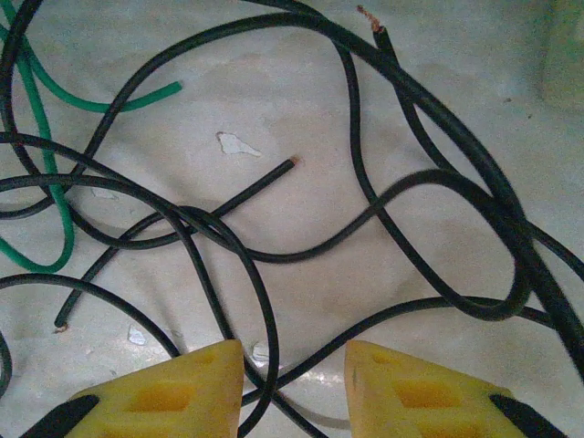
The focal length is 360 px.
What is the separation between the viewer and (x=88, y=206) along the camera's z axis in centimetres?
13.1

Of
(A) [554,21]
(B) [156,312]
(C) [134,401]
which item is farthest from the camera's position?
(B) [156,312]

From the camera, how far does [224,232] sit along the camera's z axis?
4.68 inches

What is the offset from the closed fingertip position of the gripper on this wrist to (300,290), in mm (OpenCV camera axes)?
(2, -12, 29)

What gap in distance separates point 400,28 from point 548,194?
0.228ft

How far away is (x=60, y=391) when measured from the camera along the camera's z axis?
0.136m

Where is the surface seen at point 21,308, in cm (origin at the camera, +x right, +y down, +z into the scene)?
(-10.5, 3.3, 13.7)

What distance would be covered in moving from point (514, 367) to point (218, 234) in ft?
0.345

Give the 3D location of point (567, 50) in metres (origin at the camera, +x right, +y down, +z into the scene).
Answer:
(0.072, -0.045, 0.094)

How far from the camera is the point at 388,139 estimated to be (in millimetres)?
115

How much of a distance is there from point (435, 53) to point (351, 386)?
101mm

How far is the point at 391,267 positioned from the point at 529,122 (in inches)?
2.42

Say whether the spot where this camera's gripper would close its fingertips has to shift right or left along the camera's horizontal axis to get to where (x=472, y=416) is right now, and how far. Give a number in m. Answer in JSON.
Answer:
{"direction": "right", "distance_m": 0.029}

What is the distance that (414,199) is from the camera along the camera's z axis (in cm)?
11.5

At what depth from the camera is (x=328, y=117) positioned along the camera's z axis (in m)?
0.118

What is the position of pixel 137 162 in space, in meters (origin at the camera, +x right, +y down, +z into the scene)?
(-0.055, -0.021, 0.128)

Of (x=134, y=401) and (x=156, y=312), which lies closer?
(x=134, y=401)

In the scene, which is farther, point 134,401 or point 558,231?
point 558,231

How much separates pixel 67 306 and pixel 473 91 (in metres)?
0.159

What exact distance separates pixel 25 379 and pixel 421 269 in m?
0.154

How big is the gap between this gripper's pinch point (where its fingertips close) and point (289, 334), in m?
0.030

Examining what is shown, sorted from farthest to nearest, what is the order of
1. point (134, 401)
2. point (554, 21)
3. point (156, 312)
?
1. point (156, 312)
2. point (554, 21)
3. point (134, 401)

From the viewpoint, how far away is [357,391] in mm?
80

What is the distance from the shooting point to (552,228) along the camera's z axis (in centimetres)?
11.0

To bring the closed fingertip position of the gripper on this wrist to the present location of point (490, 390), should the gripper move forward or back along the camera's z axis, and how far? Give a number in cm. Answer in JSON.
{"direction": "back", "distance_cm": 2.8}

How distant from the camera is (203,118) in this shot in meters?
0.124
